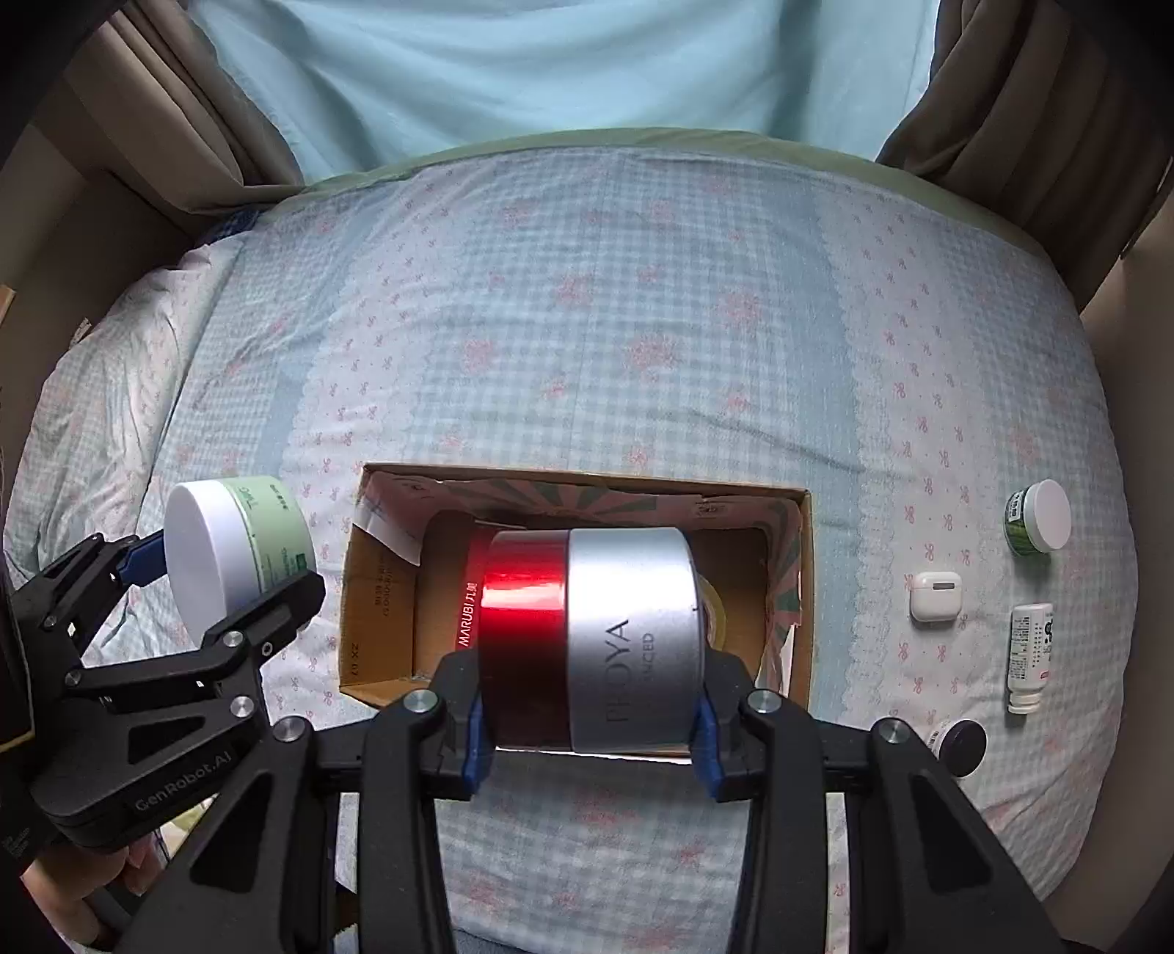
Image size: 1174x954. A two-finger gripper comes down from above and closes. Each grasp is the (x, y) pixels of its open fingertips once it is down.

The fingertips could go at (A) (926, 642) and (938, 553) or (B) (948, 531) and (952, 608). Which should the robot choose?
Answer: A

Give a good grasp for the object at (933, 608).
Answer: [[933, 633], [934, 561]]

